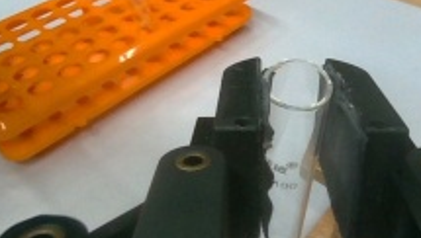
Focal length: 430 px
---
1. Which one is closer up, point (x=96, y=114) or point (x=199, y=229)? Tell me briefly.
It looks like point (x=199, y=229) is nearer.
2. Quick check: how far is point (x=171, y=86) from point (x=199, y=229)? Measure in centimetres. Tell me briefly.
Around 30.1 centimeters.
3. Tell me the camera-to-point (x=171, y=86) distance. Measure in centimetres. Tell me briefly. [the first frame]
About 35.5 centimeters.
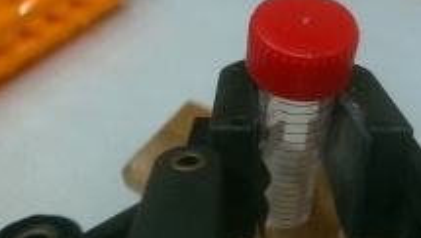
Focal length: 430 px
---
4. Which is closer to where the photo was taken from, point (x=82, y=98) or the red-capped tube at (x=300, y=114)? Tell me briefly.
It's the red-capped tube at (x=300, y=114).
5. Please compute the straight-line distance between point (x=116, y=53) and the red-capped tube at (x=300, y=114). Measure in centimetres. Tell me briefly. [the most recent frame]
Looks like 25.4 centimeters.
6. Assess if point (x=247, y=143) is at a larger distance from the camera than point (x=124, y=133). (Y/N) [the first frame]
N
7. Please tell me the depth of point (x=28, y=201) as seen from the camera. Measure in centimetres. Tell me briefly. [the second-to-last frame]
29.3 centimeters or so.
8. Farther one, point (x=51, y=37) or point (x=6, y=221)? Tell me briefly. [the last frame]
Looks like point (x=51, y=37).
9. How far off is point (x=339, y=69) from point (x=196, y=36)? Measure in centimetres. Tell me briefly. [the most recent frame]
Best guess: 25.3 centimeters.
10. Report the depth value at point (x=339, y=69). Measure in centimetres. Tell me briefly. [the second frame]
Close to 7.0 centimeters.
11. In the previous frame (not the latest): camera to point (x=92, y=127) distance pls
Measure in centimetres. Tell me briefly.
I'd estimate 33.3 centimeters.
